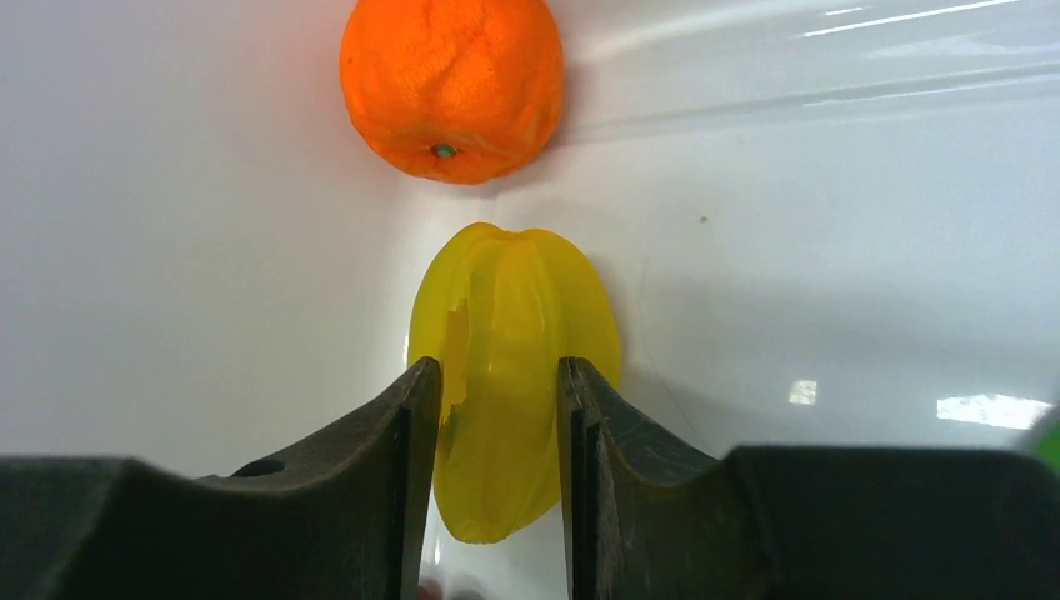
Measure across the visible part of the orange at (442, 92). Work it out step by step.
Actual span ~ 6.9 cm
Edge pixels: (343, 92), (564, 92)
Apparent span = 564 - 343 = 221 px
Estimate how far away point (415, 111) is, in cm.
15.7
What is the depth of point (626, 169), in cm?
18.1
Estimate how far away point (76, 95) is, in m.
0.134
